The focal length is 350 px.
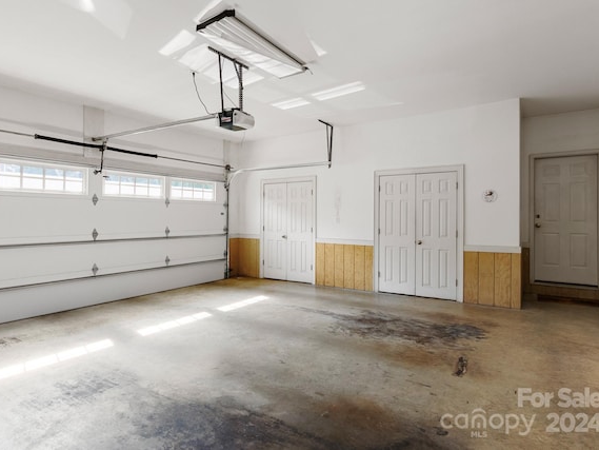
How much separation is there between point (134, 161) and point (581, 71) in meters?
6.18

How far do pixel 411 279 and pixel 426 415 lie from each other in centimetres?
367

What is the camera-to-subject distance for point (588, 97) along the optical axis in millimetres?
4994

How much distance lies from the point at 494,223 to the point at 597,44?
2484 millimetres

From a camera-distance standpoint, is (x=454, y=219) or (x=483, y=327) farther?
(x=454, y=219)

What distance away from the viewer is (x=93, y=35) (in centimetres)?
316

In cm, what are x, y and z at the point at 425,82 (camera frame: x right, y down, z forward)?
(155, -175, 438)

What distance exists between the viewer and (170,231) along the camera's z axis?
6340mm

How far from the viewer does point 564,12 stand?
292 centimetres

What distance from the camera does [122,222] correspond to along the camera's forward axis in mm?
5560

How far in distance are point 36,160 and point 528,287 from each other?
7.82m

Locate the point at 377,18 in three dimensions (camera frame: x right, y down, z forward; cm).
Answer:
(65, -172, 296)

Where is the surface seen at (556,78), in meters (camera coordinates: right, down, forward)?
(3.08, -1.76, 4.31)

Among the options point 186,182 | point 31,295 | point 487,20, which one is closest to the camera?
point 487,20

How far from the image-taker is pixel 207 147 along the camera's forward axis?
23.3 ft

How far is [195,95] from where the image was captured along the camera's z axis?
15.5 ft

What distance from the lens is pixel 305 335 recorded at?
13.0 ft

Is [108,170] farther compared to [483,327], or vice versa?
[108,170]

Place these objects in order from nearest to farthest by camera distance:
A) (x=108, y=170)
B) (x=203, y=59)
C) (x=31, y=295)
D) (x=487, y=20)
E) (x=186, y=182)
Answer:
1. (x=487, y=20)
2. (x=203, y=59)
3. (x=31, y=295)
4. (x=108, y=170)
5. (x=186, y=182)

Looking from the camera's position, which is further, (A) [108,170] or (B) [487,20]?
(A) [108,170]

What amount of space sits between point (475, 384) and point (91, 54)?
15.3 ft

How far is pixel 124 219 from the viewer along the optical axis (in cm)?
559

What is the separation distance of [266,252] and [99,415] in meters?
5.27
